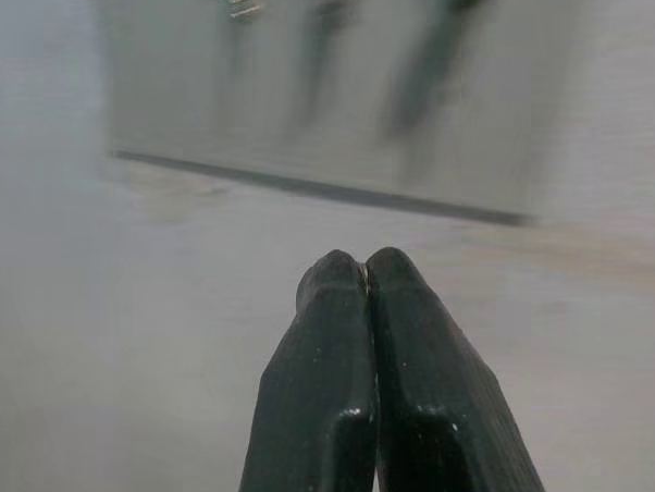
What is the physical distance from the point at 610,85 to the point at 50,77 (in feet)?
1.131

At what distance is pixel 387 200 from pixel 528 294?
0.338ft

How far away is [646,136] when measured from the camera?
0.222 metres

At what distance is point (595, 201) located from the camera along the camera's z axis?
240 mm

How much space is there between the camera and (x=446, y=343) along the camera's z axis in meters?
0.066

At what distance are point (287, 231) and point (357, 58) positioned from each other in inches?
4.65

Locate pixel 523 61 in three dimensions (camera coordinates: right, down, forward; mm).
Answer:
(97, -91, 219)

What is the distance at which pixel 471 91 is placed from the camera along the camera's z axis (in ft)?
0.754

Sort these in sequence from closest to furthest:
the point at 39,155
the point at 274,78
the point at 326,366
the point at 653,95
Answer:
the point at 326,366
the point at 653,95
the point at 274,78
the point at 39,155

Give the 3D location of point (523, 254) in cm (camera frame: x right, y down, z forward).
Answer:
(11.5, 0.5, 26.2)

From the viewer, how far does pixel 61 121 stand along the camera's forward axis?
319 mm

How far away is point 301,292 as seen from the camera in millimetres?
87

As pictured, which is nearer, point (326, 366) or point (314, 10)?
point (326, 366)

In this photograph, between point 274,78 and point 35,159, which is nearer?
point 274,78

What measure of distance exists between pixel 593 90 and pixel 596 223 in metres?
0.071

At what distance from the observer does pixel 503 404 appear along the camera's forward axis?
0.064 metres

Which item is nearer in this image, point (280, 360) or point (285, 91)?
point (280, 360)

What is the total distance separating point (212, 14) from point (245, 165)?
0.291 ft

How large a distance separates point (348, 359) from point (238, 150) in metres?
0.242

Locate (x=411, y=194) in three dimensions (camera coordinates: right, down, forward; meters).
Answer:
(0.050, -0.030, 0.263)

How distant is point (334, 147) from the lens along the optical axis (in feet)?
0.866

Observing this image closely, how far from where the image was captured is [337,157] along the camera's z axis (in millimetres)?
266

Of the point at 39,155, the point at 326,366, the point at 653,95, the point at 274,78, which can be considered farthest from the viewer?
the point at 39,155
